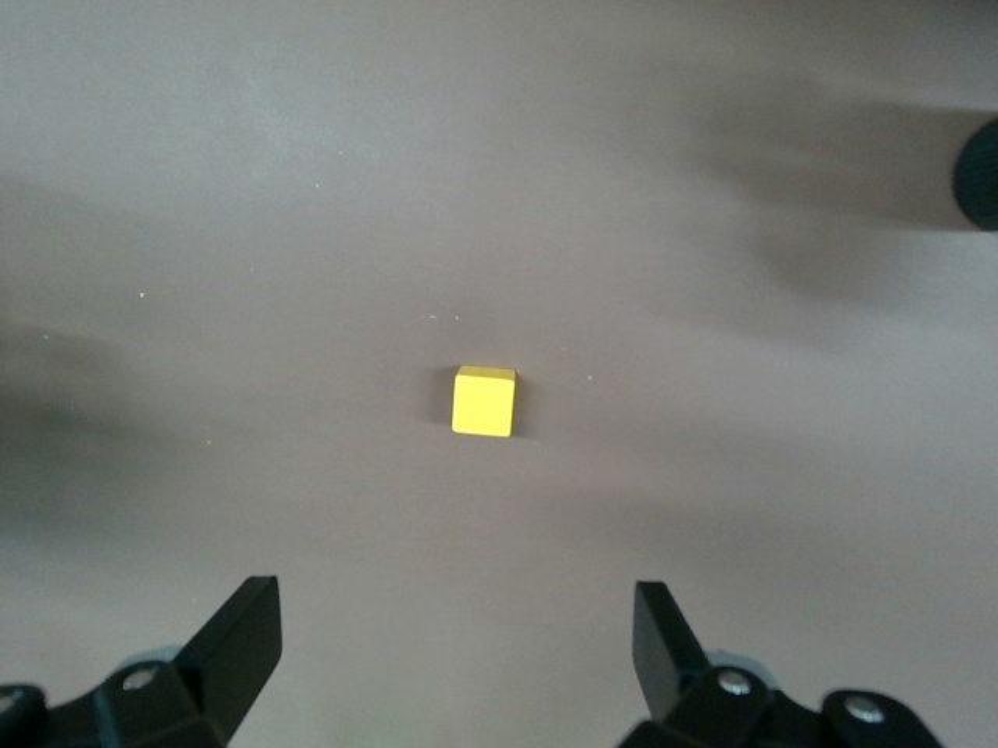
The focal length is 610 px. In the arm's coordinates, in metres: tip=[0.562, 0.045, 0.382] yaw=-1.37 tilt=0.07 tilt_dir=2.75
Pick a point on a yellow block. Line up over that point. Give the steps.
Yellow block: at (484, 390)
Spot straight below the gripper: (501, 375)
Gap right in the image ≈ -0.014 m
Gap up in the image ≈ -0.010 m
Image right, in the arm's axes = (cos(yaw), sin(yaw)) = (cos(-1.37), sin(-1.37)) = (0.199, -0.980)
Image up, in the arm's axes = (-sin(yaw), cos(yaw)) = (0.980, 0.199)
Move = gap right · image right + gap up · image up = -0.014 · (0.199, -0.980) + (-0.010) · (0.980, 0.199) = (-0.013, 0.012) m
New position = tip + move = (0.562, 0.045) + (-0.013, 0.012) = (0.549, 0.057) m
Distance to move = √((-0.013)² + 0.012²) = 0.018 m
Lined up before the move (within 0.02 m)? 0.018 < 0.02, so yes
